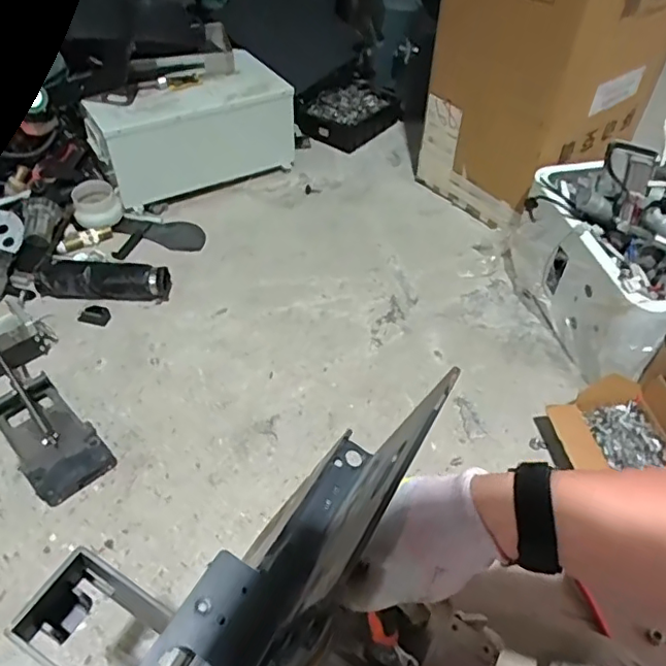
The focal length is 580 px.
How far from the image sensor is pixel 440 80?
3.640ft

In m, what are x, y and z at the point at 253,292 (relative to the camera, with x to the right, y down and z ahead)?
(-0.154, -0.079, 1.122)

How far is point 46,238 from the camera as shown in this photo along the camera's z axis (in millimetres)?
1125

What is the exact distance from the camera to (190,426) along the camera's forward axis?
0.929 metres

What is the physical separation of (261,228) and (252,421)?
1.536ft

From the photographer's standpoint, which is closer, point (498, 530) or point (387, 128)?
point (498, 530)

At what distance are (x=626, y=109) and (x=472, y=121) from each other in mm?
294

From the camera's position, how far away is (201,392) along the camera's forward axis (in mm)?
970

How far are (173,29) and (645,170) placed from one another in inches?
38.86

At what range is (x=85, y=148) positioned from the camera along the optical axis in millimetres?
1270

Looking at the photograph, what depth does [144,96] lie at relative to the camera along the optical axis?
1.167 m

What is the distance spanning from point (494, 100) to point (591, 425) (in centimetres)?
61.3

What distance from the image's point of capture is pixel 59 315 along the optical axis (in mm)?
1077

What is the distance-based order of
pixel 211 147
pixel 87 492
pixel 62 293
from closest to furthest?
1. pixel 87 492
2. pixel 62 293
3. pixel 211 147

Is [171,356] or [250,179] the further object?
[250,179]

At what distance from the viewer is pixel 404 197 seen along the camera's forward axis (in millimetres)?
1324

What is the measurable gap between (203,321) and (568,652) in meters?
0.764

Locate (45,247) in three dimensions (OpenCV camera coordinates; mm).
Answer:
(-558, -165, 1129)

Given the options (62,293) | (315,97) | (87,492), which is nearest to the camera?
(87,492)

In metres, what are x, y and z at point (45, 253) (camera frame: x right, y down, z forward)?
(-0.559, -0.156, 1.131)

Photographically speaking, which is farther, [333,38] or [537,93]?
[333,38]

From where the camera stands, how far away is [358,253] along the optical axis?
3.858 ft

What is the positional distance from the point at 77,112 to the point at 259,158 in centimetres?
40.2
